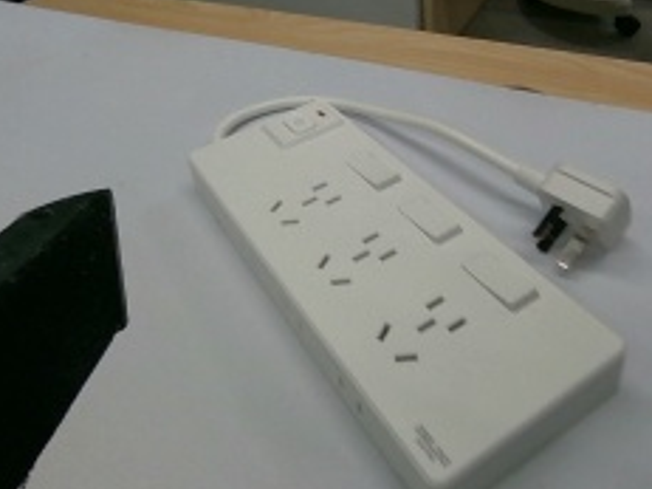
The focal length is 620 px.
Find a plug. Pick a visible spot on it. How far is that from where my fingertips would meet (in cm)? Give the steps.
Where the fingertips would meet: pixel (400, 205), depth ≈ 11.2 cm
Plug: pixel (588, 204), depth ≈ 25.7 cm
Ahead = object depth - fingertip depth = 25.7 - 11.2 = 14.5 cm
Right of the fingertips ≈ 9.1 cm
Down from the fingertips ≈ 0.9 cm
Total distance = √(ahead² + right² + down²) = √(14.5² + 9.1² + 0.9²) = 17.1 cm
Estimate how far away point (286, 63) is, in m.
0.45
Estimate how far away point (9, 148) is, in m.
0.39
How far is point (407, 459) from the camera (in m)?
0.19
